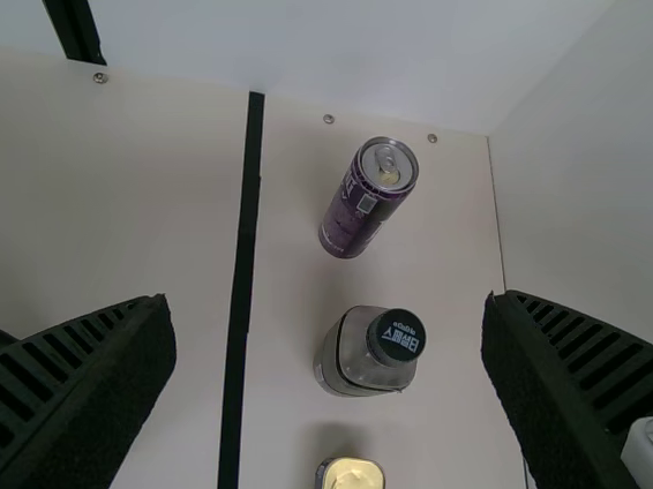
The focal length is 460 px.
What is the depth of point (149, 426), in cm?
40.1
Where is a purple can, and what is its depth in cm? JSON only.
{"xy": [381, 175], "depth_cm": 37.7}
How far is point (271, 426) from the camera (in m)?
0.431
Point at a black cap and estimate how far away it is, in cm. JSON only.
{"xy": [397, 335], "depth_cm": 31.8}
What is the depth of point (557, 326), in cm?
9.4
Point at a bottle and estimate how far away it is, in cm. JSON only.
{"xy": [372, 348], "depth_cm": 31.9}
